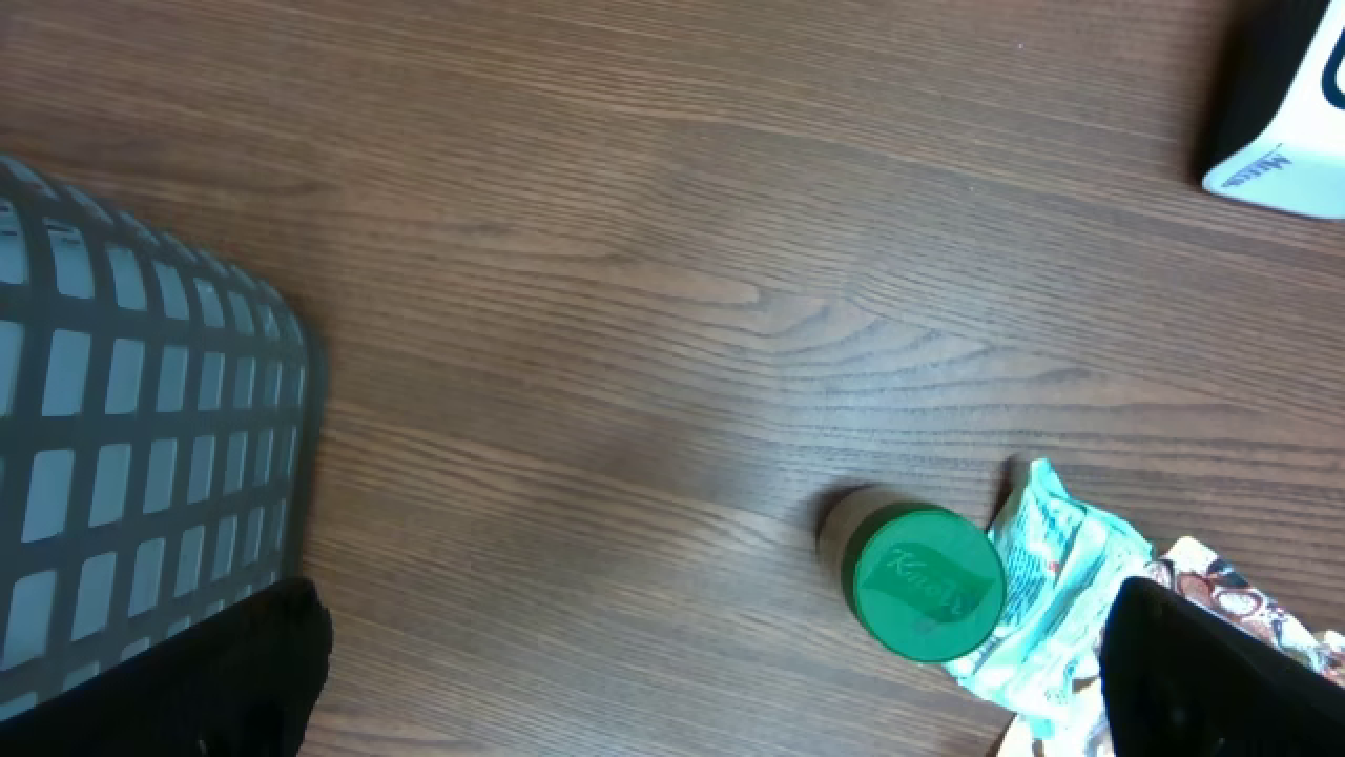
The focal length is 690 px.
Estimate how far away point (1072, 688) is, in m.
0.348
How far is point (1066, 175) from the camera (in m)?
0.380
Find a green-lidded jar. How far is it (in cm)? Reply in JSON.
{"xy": [908, 556], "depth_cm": 29.2}
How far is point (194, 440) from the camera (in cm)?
25.8
